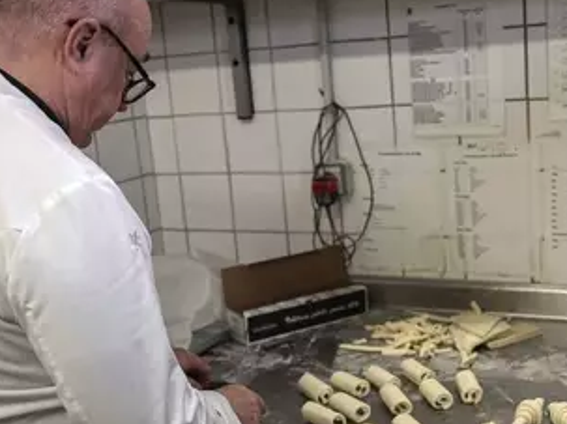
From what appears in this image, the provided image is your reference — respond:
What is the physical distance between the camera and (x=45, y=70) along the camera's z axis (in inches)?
38.2

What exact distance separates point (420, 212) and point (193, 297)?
21.4 inches

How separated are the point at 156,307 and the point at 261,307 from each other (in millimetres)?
791

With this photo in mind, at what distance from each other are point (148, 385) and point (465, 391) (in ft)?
2.08

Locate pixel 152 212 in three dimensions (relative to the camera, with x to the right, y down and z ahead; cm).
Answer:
(-34, 0, 211)

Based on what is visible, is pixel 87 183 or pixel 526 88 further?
pixel 526 88

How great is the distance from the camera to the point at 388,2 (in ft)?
5.55

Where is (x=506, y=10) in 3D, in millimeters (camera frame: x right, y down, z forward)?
(443, -402, 1578)

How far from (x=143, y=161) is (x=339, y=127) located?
1.82 feet

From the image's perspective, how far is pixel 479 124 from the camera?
1.65 m

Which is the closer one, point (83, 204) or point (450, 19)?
point (83, 204)

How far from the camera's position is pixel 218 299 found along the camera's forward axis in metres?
1.80

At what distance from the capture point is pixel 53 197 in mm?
828

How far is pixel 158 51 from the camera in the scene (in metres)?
2.01

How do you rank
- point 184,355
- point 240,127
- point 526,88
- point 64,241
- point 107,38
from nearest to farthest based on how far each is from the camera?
point 64,241 → point 107,38 → point 184,355 → point 526,88 → point 240,127

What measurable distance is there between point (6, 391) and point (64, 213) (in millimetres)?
246

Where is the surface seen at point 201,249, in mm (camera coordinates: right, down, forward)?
(-210, 97, 2068)

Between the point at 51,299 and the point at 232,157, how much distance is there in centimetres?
118

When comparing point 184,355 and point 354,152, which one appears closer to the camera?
point 184,355

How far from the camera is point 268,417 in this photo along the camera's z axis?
4.35 feet

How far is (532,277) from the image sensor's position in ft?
5.46

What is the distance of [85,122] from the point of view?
1033mm

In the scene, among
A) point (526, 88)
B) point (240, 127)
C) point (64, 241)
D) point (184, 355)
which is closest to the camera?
point (64, 241)
